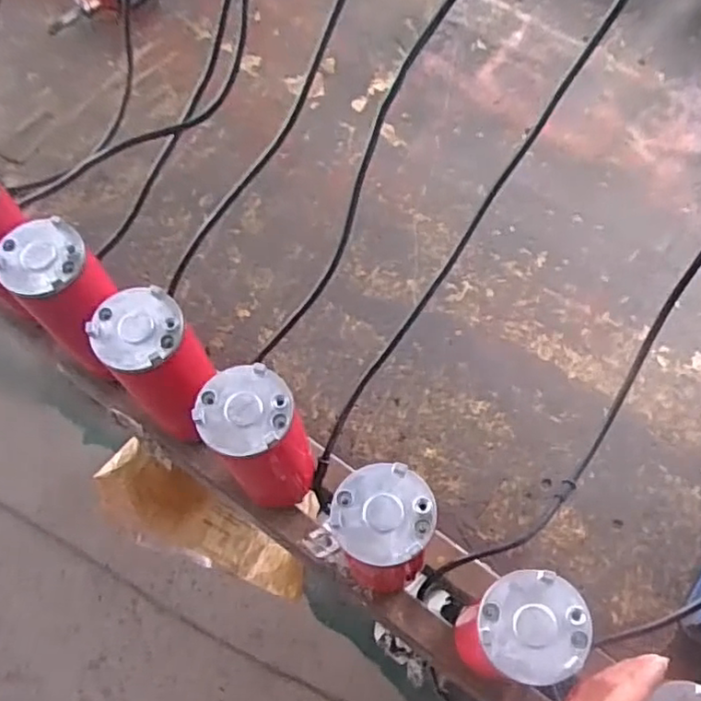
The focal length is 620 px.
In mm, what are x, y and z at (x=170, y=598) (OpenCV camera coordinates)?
(-417, 577, 1346)

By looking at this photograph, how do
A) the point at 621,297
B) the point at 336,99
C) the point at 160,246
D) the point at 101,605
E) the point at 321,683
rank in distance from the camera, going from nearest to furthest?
the point at 621,297 < the point at 160,246 < the point at 336,99 < the point at 321,683 < the point at 101,605

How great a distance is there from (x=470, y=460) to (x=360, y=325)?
19.9 cm

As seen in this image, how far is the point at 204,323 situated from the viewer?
28.55 inches

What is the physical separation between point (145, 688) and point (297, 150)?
112.3cm

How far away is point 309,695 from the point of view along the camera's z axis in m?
1.20

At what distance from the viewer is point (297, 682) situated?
1.22m

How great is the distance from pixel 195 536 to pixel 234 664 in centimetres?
31.6

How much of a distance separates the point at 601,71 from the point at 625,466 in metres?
0.54

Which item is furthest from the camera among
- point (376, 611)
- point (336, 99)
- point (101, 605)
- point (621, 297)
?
point (101, 605)

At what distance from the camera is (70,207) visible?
0.83 m

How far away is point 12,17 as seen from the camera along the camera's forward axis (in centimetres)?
98.1

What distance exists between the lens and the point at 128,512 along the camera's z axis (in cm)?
126.6

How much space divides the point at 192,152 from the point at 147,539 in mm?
747

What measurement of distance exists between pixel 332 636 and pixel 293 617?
9.5 centimetres

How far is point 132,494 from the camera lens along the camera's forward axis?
3.814 ft

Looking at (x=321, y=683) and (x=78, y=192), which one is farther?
(x=321, y=683)

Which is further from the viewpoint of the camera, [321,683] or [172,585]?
[172,585]

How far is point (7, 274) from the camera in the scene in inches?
22.31

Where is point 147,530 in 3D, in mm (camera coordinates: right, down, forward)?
(-411, 369, 1206)

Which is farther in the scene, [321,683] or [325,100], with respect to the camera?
[321,683]

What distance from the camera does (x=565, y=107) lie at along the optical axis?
0.85 m

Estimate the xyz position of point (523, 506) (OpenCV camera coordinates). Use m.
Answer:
(0.175, 0.160, 0.601)
